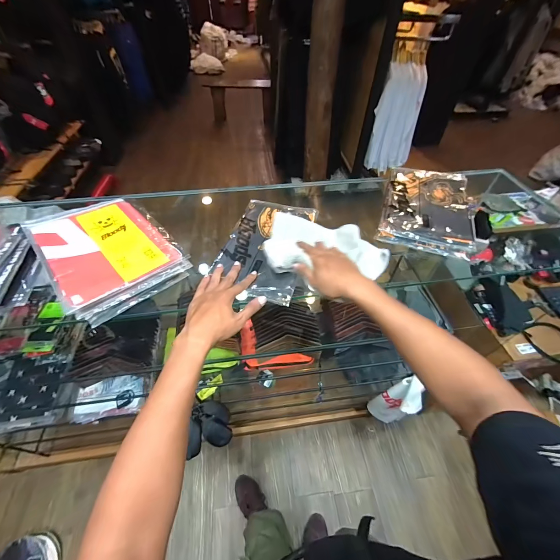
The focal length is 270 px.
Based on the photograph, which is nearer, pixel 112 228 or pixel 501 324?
pixel 112 228

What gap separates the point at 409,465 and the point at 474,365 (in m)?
1.27

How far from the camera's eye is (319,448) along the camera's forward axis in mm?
1335

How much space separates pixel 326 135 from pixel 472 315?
193.2cm

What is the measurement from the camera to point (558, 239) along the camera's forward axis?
1019mm

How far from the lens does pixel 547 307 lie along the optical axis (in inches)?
38.12

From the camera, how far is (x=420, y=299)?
1.11 metres

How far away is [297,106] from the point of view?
7.548ft

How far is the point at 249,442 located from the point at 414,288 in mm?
1095

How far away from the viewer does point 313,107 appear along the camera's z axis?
2.12 meters

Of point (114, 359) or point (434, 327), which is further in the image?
point (114, 359)

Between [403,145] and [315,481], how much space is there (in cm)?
249.1

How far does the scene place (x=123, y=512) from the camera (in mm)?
282

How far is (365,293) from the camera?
0.43 m

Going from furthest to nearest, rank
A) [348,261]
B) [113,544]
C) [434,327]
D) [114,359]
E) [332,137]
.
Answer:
[332,137], [114,359], [348,261], [434,327], [113,544]

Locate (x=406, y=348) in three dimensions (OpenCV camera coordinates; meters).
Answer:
(0.189, 0.103, 0.397)

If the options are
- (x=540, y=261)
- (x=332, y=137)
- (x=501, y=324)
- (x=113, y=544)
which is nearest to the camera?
(x=113, y=544)

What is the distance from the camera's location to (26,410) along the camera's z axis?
0.91 metres

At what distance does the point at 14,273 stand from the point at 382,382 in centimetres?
153.5

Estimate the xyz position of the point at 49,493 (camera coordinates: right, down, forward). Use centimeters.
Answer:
(-106.1, 98.5, 122.3)

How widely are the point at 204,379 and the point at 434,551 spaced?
118.0cm

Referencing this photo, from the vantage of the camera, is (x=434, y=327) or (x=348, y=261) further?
(x=348, y=261)

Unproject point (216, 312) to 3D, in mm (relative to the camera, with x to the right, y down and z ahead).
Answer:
(-103, 54, 435)
